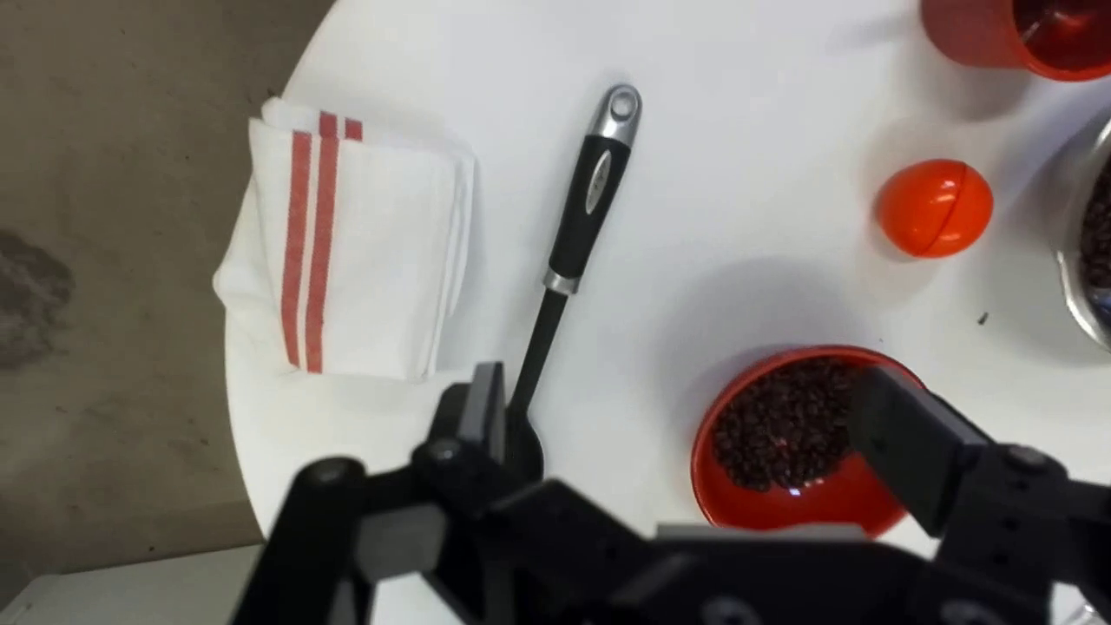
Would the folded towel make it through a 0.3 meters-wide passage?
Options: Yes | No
Yes
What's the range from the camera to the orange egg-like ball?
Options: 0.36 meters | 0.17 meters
0.36 meters
